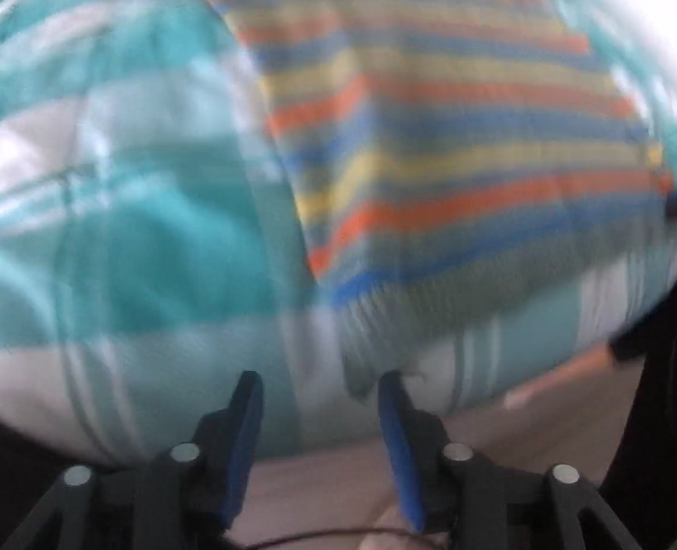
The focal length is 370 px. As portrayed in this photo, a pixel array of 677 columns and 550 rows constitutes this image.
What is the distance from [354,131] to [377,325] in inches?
3.90

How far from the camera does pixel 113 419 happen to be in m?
0.117

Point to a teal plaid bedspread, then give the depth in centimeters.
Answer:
(53, 202), 14.2 centimeters

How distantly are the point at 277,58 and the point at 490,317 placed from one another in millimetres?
185

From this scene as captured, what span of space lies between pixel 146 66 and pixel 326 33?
0.393 feet

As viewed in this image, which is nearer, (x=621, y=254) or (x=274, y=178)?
(x=274, y=178)

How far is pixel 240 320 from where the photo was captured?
13.8 centimetres

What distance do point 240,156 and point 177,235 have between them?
1.97 inches

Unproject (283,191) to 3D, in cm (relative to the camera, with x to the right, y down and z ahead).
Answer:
(-2.5, -3.8, 16.2)

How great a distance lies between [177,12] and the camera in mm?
214

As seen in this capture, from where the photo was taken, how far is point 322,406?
13.8 centimetres

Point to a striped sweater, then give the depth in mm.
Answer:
(442,130), 188 mm

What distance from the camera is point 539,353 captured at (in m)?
0.170

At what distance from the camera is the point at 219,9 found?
213mm

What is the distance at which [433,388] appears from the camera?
0.483ft

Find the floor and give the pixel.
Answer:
(531,418)

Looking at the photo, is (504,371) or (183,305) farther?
(504,371)

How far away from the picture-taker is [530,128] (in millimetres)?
206

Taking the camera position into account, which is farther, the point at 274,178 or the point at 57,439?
the point at 274,178

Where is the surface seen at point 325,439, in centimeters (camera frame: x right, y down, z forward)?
(-0.5, 6.9, 14.4)
